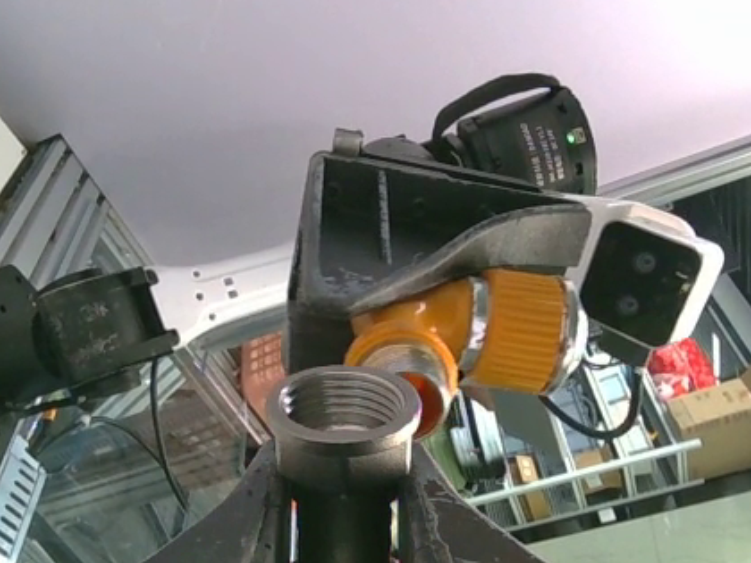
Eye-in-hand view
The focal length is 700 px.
In the real world, how wide is the grey hex-ended fitting near 322,433? Use m. Answer in JSON.
=> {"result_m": 0.024}
What's the depth to the grey hex-ended fitting near 322,433? Use m. Answer in JSON.
=> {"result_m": 0.111}
